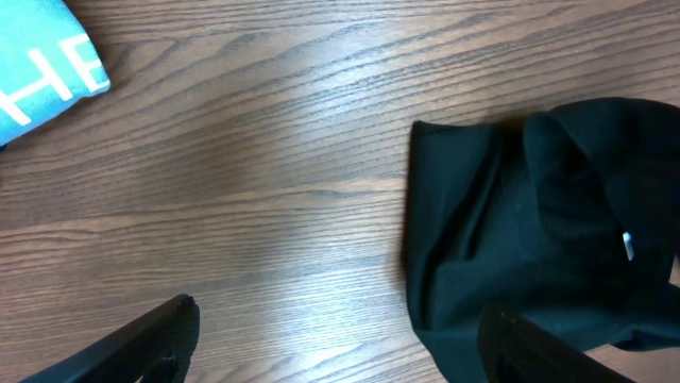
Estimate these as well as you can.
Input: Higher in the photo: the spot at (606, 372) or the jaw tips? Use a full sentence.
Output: In the photo, the jaw tips appear higher than the spot at (606, 372).
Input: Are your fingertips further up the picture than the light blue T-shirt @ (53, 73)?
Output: No.
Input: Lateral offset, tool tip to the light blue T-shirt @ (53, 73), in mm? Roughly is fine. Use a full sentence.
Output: Lining my fingers up with the light blue T-shirt takes a sideways move of 157 mm left.
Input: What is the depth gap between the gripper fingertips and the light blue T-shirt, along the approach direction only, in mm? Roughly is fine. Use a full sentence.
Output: The along-axis distance from the fingertips to the light blue T-shirt works out to 125 mm.
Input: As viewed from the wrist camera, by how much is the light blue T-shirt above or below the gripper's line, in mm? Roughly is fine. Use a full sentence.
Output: In the gripper's frame, the light blue T-shirt sits relative to its pointing line, up or down, at 48 mm up.
